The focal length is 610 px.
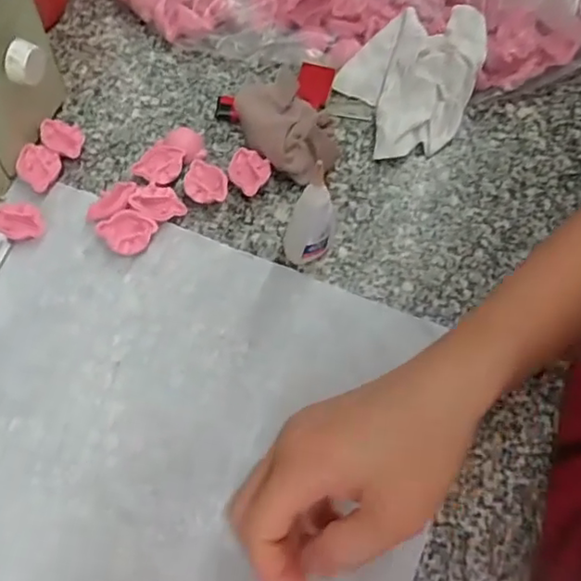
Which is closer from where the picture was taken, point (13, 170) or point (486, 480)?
point (486, 480)

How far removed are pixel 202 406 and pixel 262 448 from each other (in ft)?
0.14

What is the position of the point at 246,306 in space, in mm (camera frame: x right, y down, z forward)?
(-28, 10, 388)

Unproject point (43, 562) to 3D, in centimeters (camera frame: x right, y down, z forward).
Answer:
(-13.1, 14.4, 31.3)

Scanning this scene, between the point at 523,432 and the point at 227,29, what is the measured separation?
1.161ft

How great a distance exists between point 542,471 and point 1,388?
319 millimetres

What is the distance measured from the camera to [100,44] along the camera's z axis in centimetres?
47.9

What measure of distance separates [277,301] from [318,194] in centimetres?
7.9

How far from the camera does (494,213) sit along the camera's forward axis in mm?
432

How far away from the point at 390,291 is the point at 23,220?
24.5 centimetres

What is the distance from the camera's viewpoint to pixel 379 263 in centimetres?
40.9

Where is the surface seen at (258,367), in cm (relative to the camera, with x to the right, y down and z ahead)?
(-2.0, 4.7, 37.2)

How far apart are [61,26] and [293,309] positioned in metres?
0.31

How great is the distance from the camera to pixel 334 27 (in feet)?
1.55

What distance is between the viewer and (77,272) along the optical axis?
0.39m

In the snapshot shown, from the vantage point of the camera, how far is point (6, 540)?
0.32 metres

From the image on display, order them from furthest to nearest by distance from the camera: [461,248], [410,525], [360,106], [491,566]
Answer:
[360,106], [461,248], [491,566], [410,525]

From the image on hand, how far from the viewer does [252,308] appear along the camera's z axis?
0.39m

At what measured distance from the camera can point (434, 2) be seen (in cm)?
48.3

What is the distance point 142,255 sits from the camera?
0.40m

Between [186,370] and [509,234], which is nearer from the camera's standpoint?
[186,370]

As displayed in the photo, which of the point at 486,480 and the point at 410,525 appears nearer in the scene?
the point at 410,525

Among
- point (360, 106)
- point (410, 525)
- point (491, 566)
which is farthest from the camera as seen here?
point (360, 106)
